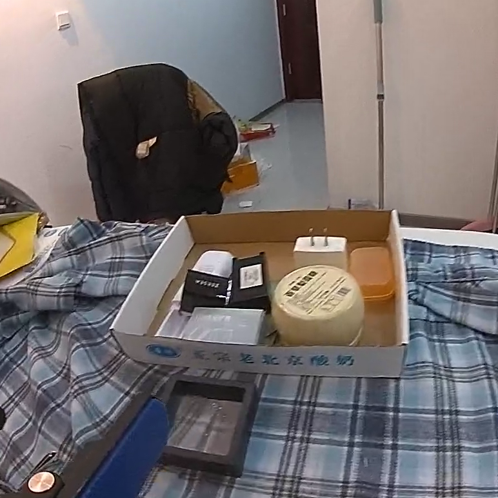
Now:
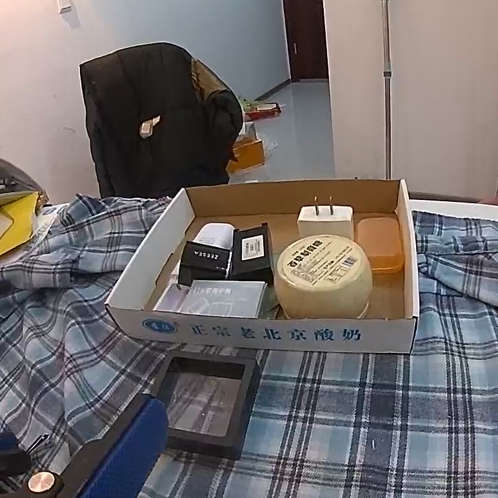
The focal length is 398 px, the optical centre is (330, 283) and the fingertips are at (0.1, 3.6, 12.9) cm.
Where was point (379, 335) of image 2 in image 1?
[371, 360]
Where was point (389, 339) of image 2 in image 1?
[381, 364]
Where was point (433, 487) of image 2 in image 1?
out of view
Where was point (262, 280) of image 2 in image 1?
[260, 308]
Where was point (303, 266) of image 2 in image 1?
[299, 296]
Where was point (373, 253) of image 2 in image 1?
[365, 281]
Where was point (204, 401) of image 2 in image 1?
[206, 422]
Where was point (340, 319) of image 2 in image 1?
[334, 346]
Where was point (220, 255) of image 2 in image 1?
[220, 283]
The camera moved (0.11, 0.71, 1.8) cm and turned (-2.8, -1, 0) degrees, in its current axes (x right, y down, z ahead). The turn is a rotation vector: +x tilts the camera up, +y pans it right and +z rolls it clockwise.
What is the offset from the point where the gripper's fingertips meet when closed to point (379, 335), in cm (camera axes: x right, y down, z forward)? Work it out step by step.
In image 1: (371, 360)
Lens distortion: small
Without the rotation = (371, 360) rotated by (2.8, 1, 0) degrees = (378, 340)
Disparity in y = 340 - 335 = 5 px, too small to triangulate
Depth: about 26.6 cm
Right of the camera = (x - centre x) * depth / focal length = (379 - 330) * 26.6 / 398 = 3.3 cm
Down from the camera = (y - centre y) * depth / focal length = (335 - 283) * 26.6 / 398 = 3.5 cm
From the fingertips = (right, down, depth) - fingertips = (3.3, 3.5, 26.6) - (0.1, 3.6, 12.9) = (3.2, -0.1, 13.7) cm
Would the fingertips close on that exact spot? no
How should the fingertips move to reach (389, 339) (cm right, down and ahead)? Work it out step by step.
In image 1: (381, 364)
Lens distortion: small
Without the rotation = (381, 364) rotated by (2.8, 1, 0) degrees = (388, 344)
Disparity in y = 344 - 339 = 5 px, too small to triangulate
Depth: about 26.8 cm
Right of the camera = (x - centre x) * depth / focal length = (389 - 330) * 26.8 / 398 = 4.0 cm
Down from the camera = (y - centre y) * depth / focal length = (339 - 283) * 26.8 / 398 = 3.8 cm
From the fingertips = (right, down, depth) - fingertips = (4.0, 3.8, 26.8) - (0.1, 3.6, 12.9) = (3.9, 0.2, 13.9) cm
Would the fingertips close on that exact spot? no
